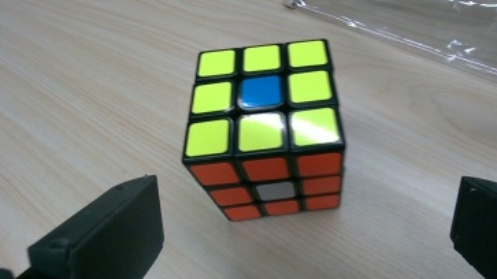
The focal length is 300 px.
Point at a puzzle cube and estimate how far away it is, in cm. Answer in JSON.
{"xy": [266, 144], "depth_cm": 10.1}
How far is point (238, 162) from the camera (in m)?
0.103
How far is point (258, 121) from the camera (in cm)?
10.6
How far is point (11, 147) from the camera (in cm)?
19.3
